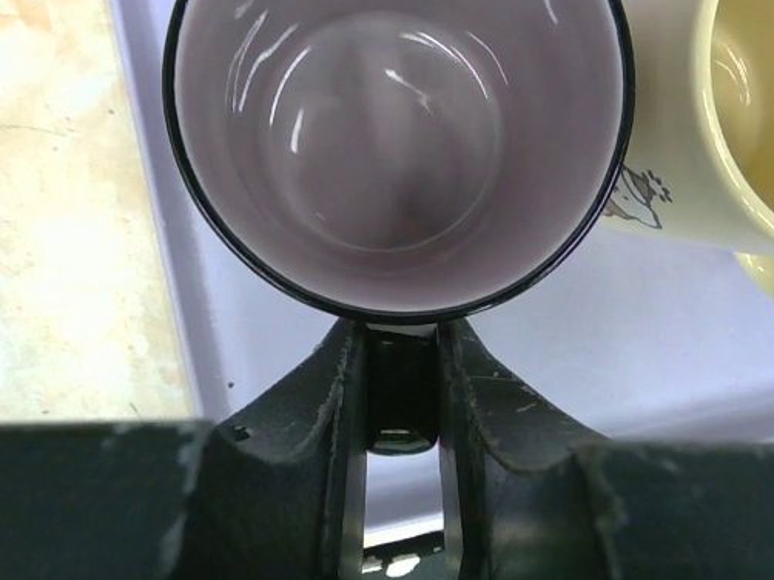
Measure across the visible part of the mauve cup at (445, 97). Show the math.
Real size ≈ 8.7 cm
Edge pixels: (164, 97), (631, 97)
Apparent size = 631 - 164 = 467 px
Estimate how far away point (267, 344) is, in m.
0.200
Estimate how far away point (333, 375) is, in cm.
9.8
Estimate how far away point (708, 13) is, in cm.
10.9
